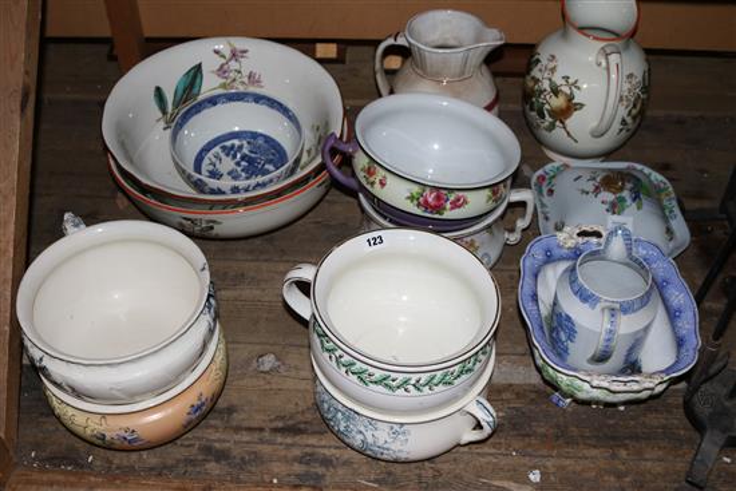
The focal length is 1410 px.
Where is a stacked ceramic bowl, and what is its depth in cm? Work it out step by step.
Pixel: (222, 134)
Edge pixels: (107, 145), (340, 123)
Size in pixels = √((340 - 107)² + (145 - 123)²) = 234 px
Real size ≈ 33.2 cm
Distance = focal length · real size / size in pixels = 1410 · 33.2 / 234 = 200.1 cm
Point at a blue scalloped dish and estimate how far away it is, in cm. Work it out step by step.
Pixel: (659, 343)
Edge pixels: (519, 282), (693, 364)
Size in pixels = √((693 - 519)² + (364 - 282)²) = 192 px
Real size ≈ 23.7 cm
Distance = focal length · real size / size in pixels = 1410 · 23.7 / 192 = 174.0 cm
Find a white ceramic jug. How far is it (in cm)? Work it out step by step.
Pixel: (444, 58)
Edge pixels: (376, 54), (502, 43)
Size in pixels = √((502 - 376)² + (54 - 43)²) = 126 px
Real size ≈ 17.6 cm
Distance = focal length · real size / size in pixels = 1410 · 17.6 / 126 = 197.0 cm
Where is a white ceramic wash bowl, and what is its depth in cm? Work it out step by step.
Pixel: (214, 72)
Edge pixels: (102, 129), (335, 83)
Size in pixels = √((335 - 102)² + (129 - 83)²) = 237 px
Real size ≈ 33.8 cm
Distance = focal length · real size / size in pixels = 1410 · 33.8 / 237 = 201.1 cm
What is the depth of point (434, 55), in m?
1.91
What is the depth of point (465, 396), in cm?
162.8
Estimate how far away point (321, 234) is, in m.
1.97
